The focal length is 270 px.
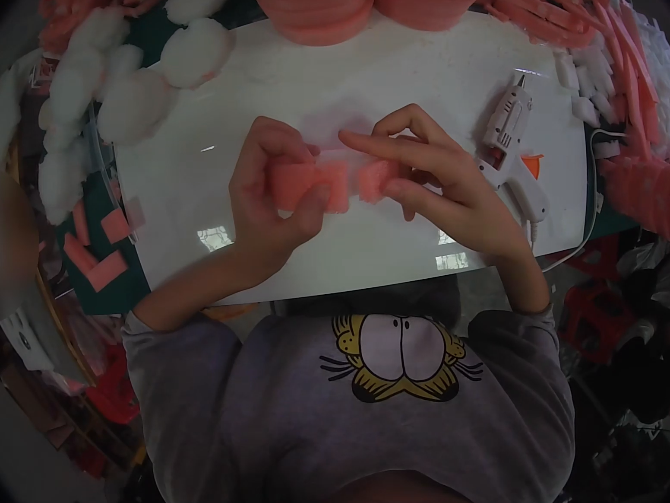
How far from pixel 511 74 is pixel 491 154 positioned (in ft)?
0.361

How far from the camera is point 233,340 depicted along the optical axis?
1.020ft

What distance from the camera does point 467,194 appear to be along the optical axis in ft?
0.484

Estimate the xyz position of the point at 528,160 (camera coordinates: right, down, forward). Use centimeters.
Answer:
(20.2, -9.6, 21.3)

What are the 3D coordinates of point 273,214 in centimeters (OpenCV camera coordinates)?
(-4.0, -2.4, 17.0)

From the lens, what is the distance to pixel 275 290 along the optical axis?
0.285 metres

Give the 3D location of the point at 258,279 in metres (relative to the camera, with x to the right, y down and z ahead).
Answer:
(-0.061, 0.022, 0.208)

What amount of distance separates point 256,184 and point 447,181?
117mm

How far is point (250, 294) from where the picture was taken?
281 millimetres

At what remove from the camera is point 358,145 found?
0.156 metres

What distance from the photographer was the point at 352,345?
26.8 cm

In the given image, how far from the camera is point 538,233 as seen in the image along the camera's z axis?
0.836 ft

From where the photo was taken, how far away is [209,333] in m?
0.288

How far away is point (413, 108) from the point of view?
0.158 meters
